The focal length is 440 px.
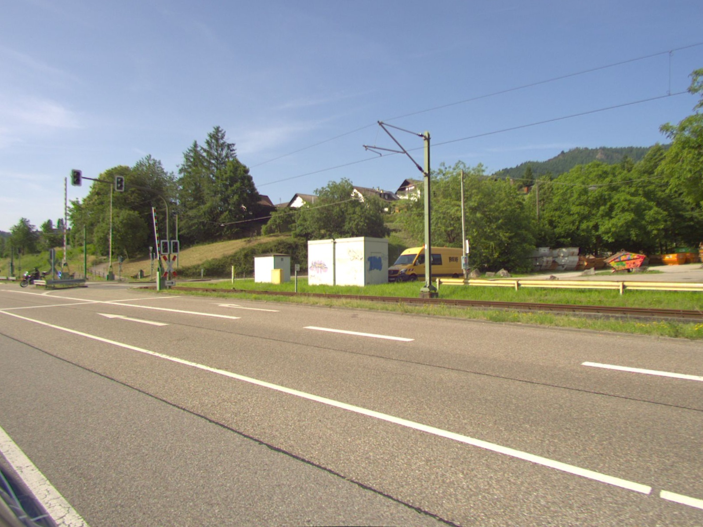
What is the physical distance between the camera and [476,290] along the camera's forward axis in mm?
20491

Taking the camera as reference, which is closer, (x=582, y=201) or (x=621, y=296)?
(x=621, y=296)

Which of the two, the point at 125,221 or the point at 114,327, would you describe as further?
the point at 125,221

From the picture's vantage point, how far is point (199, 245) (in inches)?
3146

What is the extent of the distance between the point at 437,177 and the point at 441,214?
6.88 metres

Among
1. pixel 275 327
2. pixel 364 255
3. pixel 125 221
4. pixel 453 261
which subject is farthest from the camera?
pixel 125 221

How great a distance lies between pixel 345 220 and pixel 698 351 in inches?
2509

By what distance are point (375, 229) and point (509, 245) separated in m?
26.1

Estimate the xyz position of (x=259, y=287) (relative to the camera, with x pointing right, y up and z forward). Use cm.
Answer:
(-657, -169, 3149)

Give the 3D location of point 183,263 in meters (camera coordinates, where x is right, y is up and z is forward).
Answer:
(-25.47, -0.02, 66.35)

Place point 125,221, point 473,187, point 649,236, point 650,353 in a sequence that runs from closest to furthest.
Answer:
point 650,353 → point 473,187 → point 649,236 → point 125,221

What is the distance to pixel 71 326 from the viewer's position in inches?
477

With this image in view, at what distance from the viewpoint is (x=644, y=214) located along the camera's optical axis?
5589cm

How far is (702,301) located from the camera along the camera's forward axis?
576 inches

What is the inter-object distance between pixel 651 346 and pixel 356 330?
564 cm

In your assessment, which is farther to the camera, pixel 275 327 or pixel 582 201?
pixel 582 201

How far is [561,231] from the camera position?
57002mm

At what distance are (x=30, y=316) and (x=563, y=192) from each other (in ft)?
211

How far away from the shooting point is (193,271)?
6084 centimetres

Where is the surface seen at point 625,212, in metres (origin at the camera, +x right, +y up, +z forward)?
(35.12, 6.33, 56.15)

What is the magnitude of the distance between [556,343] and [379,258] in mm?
19844

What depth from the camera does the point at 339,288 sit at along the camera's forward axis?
2737 cm

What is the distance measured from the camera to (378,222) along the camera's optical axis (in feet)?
236
